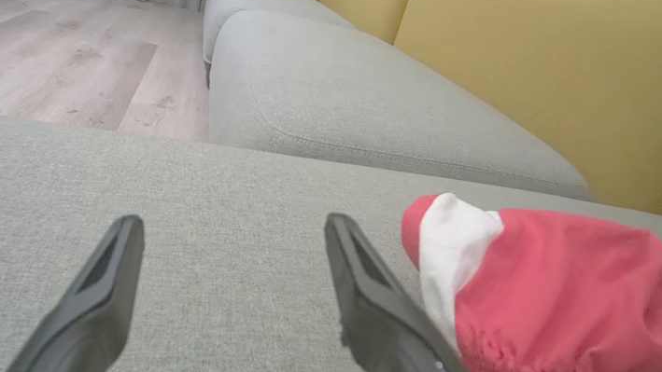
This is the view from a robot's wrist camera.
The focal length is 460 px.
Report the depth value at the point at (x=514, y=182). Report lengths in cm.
approx. 72.4 centimeters
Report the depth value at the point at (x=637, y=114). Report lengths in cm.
approx. 81.2 centimeters
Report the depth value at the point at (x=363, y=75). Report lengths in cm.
approx. 88.8 centimeters
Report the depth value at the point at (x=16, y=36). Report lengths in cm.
approx. 169.0 centimeters
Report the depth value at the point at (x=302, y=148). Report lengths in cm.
approx. 62.1 centimeters
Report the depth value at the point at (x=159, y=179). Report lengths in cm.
approx. 32.0 centimeters
